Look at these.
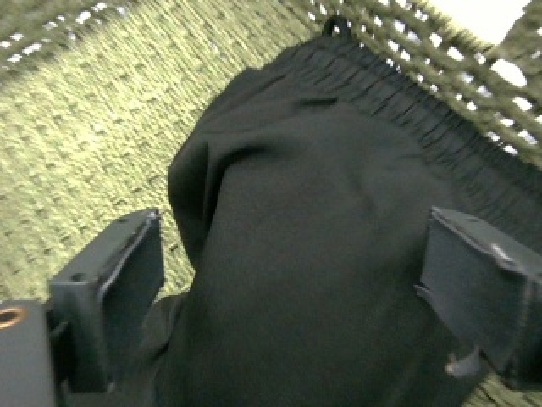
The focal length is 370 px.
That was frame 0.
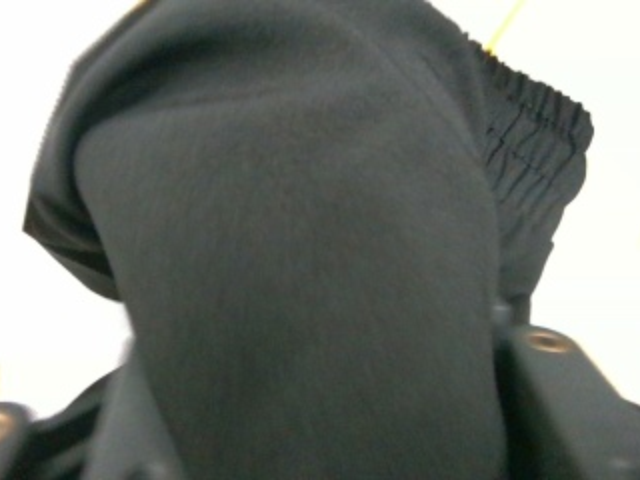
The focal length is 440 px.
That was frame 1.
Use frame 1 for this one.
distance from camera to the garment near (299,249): 0.06 m
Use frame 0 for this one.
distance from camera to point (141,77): 0.25 m
